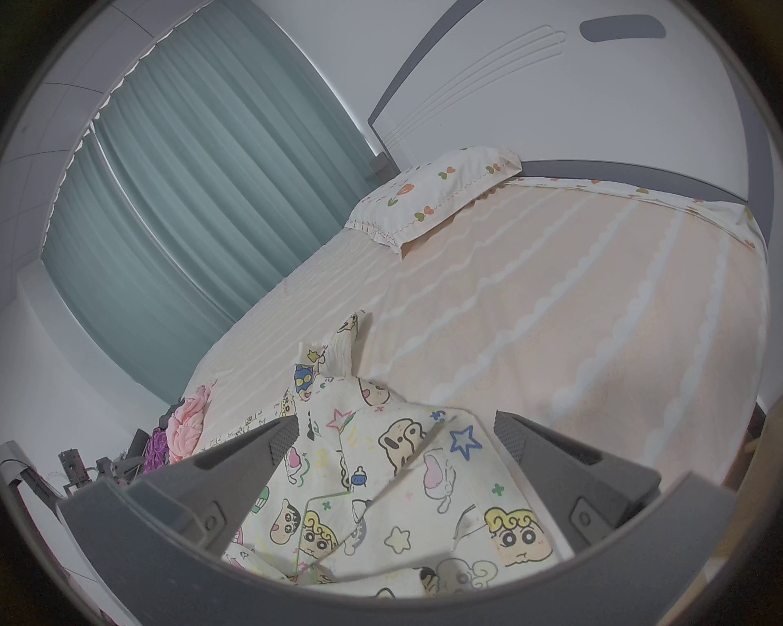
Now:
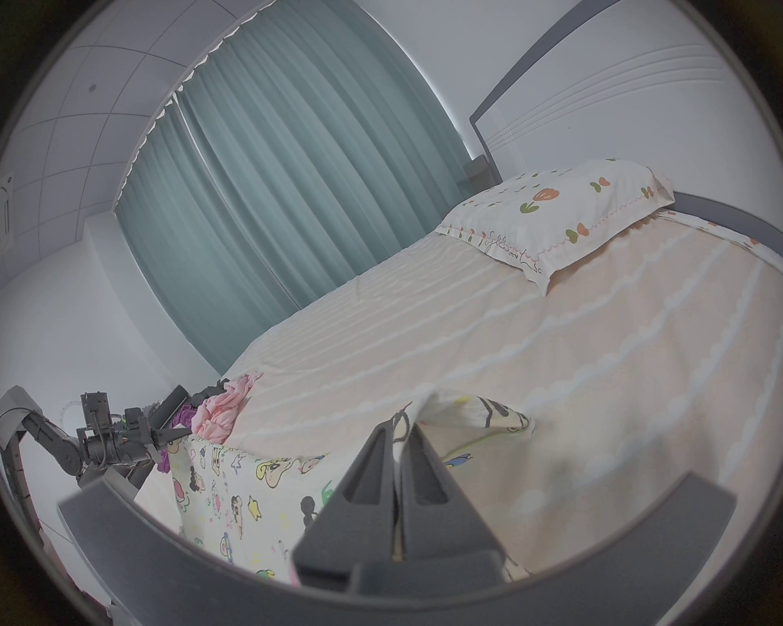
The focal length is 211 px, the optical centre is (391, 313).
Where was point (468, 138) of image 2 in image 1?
[369, 138]
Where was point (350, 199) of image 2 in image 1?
[267, 207]
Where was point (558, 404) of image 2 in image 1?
[394, 318]
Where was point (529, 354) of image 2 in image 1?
[384, 298]
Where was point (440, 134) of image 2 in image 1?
[344, 136]
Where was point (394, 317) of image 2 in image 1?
[312, 301]
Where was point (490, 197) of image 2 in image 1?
[381, 192]
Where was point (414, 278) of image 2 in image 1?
[327, 269]
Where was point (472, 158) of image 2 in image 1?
[376, 154]
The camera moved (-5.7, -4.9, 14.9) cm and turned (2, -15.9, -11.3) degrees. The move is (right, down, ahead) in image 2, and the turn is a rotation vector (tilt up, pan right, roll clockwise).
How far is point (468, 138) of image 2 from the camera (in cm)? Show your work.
Same point in image 1: (369, 138)
Lens distortion: too large to triangulate
Estimated depth ≈ 96.8 cm
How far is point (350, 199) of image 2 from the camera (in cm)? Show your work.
Same point in image 1: (267, 207)
Lens distortion: too large to triangulate
Estimated depth ≈ 128.4 cm
